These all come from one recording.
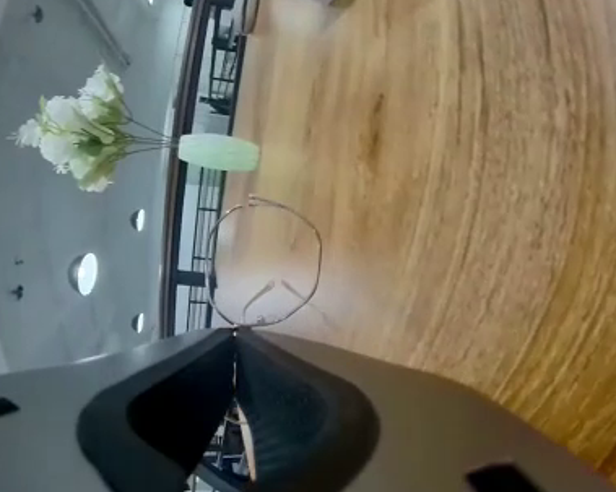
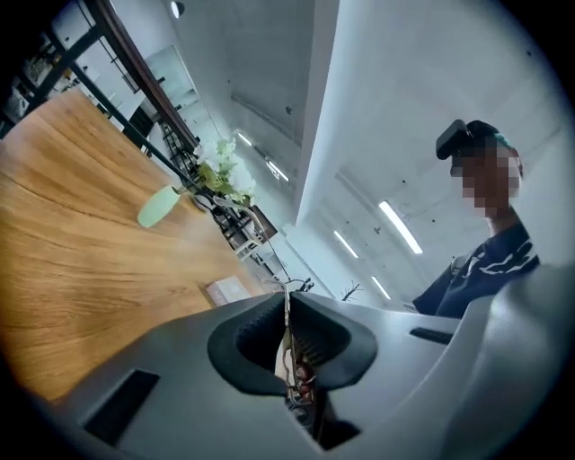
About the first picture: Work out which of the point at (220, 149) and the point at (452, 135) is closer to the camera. The point at (452, 135)
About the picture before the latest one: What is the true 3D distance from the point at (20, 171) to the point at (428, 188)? 429 centimeters
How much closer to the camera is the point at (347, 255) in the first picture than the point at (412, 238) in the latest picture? 174 centimeters
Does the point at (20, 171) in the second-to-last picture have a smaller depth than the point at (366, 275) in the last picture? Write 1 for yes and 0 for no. 1
